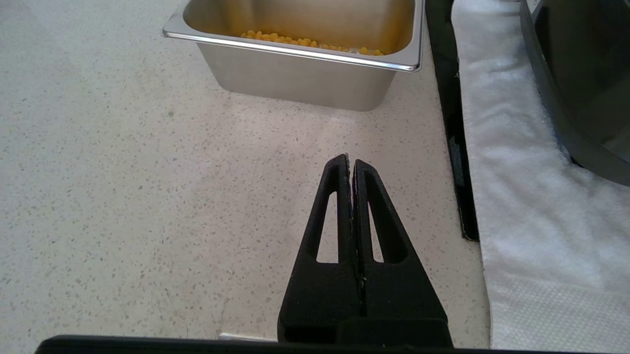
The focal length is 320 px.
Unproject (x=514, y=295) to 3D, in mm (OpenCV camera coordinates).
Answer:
(168, 96, 267)

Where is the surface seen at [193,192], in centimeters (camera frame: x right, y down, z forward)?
(-12.2, 1.1, 32.0)

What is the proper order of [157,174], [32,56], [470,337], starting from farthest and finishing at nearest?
[32,56]
[157,174]
[470,337]

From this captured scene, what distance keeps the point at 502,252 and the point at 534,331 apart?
64mm

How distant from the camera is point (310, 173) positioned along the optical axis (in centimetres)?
33.0

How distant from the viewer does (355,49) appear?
0.408 meters

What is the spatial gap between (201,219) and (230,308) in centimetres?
8.9

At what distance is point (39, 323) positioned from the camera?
0.261 meters

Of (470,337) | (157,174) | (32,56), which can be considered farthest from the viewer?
(32,56)

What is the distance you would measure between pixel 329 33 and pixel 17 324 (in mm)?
424

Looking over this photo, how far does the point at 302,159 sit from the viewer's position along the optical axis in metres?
0.339

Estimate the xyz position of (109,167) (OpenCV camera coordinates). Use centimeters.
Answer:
(-21.8, -1.5, 33.5)

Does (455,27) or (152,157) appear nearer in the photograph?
(152,157)

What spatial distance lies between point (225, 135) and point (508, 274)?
0.308 meters

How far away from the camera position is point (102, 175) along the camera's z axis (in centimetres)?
33.0

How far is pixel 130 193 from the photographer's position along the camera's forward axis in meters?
0.319

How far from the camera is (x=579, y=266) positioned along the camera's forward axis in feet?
0.910

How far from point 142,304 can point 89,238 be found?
88mm

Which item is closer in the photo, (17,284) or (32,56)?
(17,284)

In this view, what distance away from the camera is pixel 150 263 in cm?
28.6

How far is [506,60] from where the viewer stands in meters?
0.391

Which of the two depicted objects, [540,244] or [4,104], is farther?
[4,104]

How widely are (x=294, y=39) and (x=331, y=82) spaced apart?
0.131 meters
